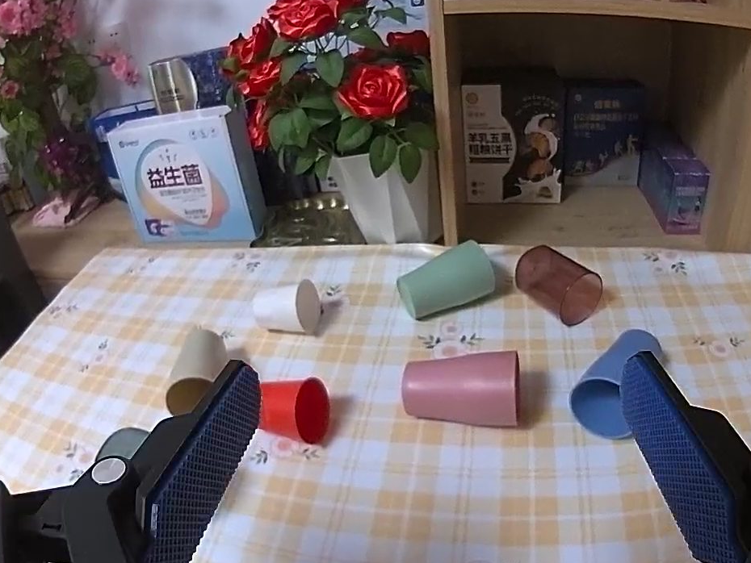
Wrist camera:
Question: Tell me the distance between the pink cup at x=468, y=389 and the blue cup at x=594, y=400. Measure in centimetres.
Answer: 12.8 cm

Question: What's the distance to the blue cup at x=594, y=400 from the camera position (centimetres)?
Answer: 44.5 cm

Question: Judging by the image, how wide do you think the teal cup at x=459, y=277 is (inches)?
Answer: 2.5 in

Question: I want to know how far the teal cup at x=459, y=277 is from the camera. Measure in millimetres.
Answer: 581 mm

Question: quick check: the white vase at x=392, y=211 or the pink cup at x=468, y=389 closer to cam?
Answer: The pink cup

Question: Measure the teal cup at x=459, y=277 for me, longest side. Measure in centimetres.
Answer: 11.2 cm

